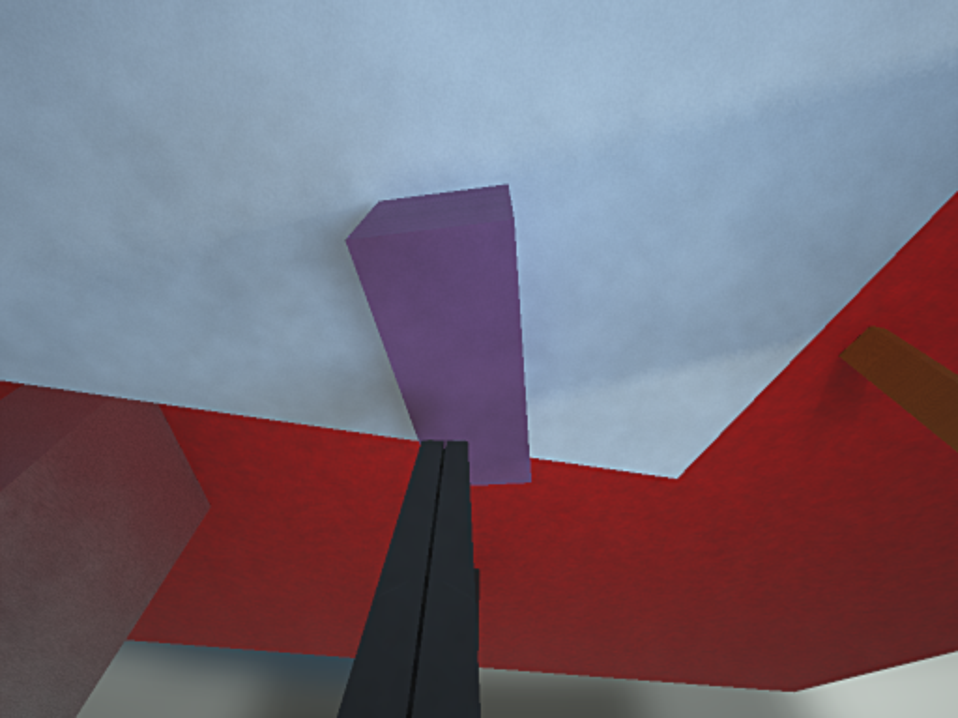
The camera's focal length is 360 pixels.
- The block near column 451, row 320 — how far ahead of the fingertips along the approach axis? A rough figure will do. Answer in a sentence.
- Along the gripper's pointing direction, the block near column 451, row 320 lies ahead of the fingertips by 3 centimeters.
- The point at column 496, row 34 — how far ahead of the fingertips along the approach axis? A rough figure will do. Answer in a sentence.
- Along the gripper's pointing direction, the point at column 496, row 34 lies ahead of the fingertips by 7 centimeters.
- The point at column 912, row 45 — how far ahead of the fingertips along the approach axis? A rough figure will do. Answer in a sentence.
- Along the gripper's pointing direction, the point at column 912, row 45 lies ahead of the fingertips by 7 centimeters.
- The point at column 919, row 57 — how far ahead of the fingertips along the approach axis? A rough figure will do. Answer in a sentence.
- Along the gripper's pointing direction, the point at column 919, row 57 lies ahead of the fingertips by 7 centimeters.
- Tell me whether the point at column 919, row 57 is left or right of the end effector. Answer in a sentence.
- From the hand's current position, the point at column 919, row 57 is to the right.
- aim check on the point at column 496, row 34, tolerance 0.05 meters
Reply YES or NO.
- NO
